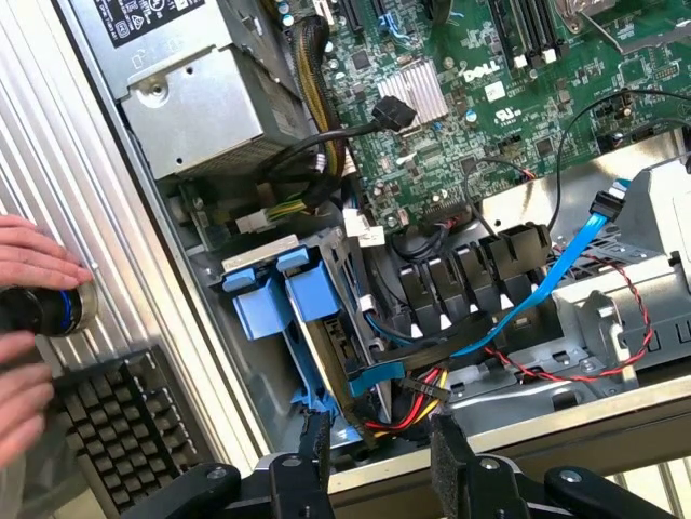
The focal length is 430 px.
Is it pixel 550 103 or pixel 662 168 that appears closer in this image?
pixel 662 168

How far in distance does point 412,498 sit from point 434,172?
0.235 meters

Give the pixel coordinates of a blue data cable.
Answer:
(561,270)

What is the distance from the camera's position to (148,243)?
1.343ft

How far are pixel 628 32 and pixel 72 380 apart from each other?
56.6cm

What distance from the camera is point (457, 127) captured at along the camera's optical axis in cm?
33.6

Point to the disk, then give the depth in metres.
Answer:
(316, 330), 0.240 metres

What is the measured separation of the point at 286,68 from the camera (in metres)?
0.335

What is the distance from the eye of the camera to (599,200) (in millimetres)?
228

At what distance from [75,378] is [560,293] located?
0.439 m

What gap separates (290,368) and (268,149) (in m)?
0.160

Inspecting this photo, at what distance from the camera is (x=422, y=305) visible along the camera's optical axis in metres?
0.289

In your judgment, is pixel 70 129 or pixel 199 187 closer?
pixel 199 187

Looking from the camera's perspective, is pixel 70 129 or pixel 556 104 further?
pixel 70 129

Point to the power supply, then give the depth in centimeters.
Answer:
(205, 103), 20.8 centimeters

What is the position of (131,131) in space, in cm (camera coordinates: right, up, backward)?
(-11.0, 6.9, -21.7)

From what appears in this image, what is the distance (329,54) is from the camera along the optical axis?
33.6 centimetres

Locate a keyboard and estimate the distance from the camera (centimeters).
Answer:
[119, 416], 41.0 centimeters

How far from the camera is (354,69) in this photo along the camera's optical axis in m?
0.336

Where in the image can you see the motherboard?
[486, 76]

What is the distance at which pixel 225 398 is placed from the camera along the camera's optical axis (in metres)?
0.431

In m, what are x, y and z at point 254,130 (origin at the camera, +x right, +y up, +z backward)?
(-0.044, 0.066, -0.208)

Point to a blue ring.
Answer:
(67, 310)
